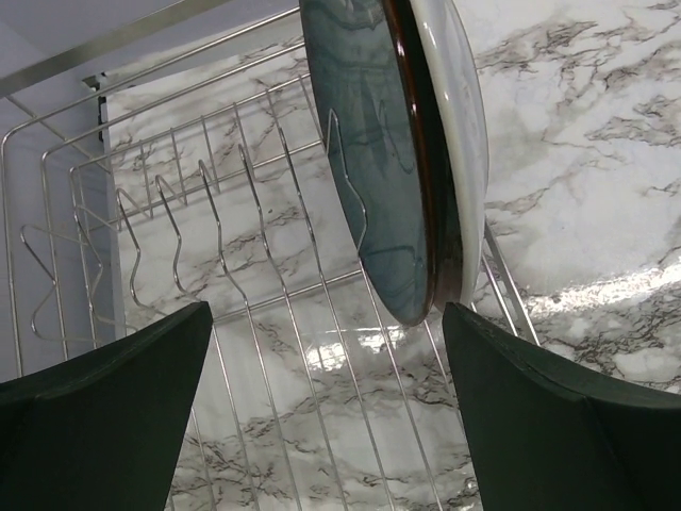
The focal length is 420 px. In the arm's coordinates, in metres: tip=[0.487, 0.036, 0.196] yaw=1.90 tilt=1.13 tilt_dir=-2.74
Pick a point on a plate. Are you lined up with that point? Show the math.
Plate: pixel (441, 27)
Going straight down, the gripper lands at: (371, 342)
Offset right in the image ≈ 0.041 m
Offset up in the image ≈ 0.071 m
Image right, in the arm's axes = (cos(yaw), sin(yaw)) = (cos(1.90), sin(1.90)) = (-0.323, 0.946)
Image up, in the arm's axes = (-sin(yaw), cos(yaw)) = (-0.946, -0.323)
Move = offset right · image right + offset up · image up = 0.041 · (-0.323, 0.946) + 0.071 · (-0.946, -0.323) = (-0.080, 0.016) m
Goal = tip + move = (0.487, 0.036) + (-0.080, 0.016) = (0.407, 0.052) m
Length of the move = √((-0.080)² + 0.016²) = 0.082 m
Lined up (within 0.02 m)? 0.082 ≥ 0.02, so no
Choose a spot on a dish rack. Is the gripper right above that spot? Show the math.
Dish rack: pixel (96, 228)
Going straight down, the gripper lands at: (371, 342)
Offset right in the image ≈ -0.239 m
Offset up in the image ≈ 0.099 m
Image right, in the arm's axes = (cos(yaw), sin(yaw)) = (cos(1.90), sin(1.90)) = (-0.323, 0.946)
Image up, in the arm's axes = (-sin(yaw), cos(yaw)) = (-0.946, -0.323)
Move = offset right · image right + offset up · image up = -0.239 · (-0.323, 0.946) + 0.099 · (-0.946, -0.323) = (-0.016, -0.258) m
Goal = tip + move = (0.487, 0.036) + (-0.016, -0.258) = (0.471, -0.222) m
Length of the move = √((-0.016)² + (-0.258)²) = 0.258 m
Lined up (within 0.02 m)? 0.258 ≥ 0.02, so no
